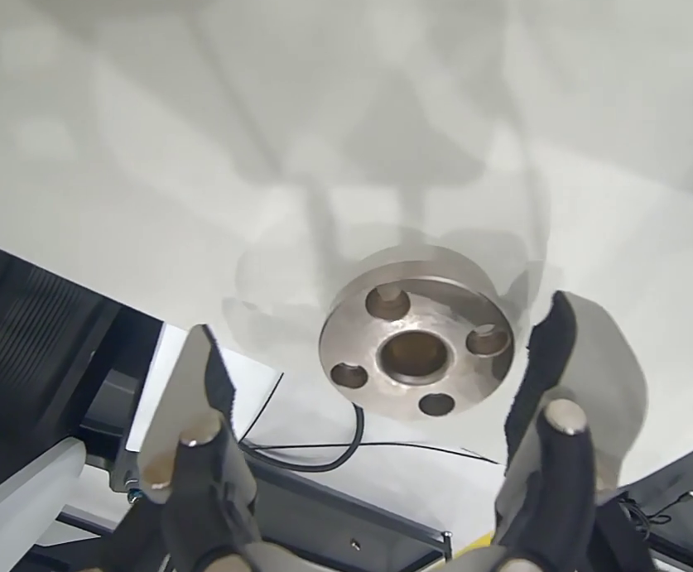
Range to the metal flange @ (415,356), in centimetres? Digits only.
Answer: 11.7
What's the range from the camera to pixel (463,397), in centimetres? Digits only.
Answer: 11.6
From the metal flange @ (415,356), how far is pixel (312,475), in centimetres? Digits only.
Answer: 117.5
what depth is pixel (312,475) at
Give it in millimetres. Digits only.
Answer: 1150
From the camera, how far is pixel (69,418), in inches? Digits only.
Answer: 20.4
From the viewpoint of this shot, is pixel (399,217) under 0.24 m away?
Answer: yep
